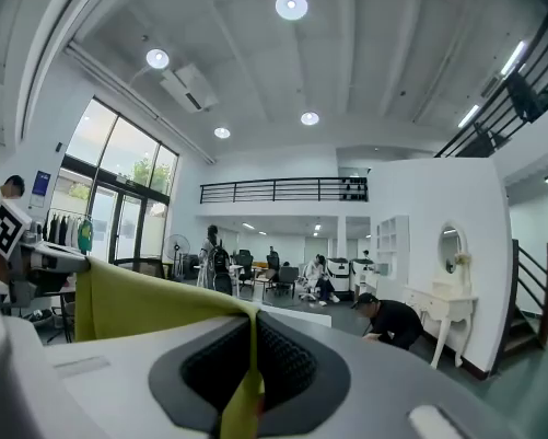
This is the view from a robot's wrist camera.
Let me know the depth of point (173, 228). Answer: roughly 4.977 m
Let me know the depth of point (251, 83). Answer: roughly 4.353 m
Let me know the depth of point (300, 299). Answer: roughly 3.800 m
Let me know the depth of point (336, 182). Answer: roughly 5.424 m
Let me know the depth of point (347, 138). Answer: roughly 5.450 m
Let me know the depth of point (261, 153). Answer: roughly 6.134 m
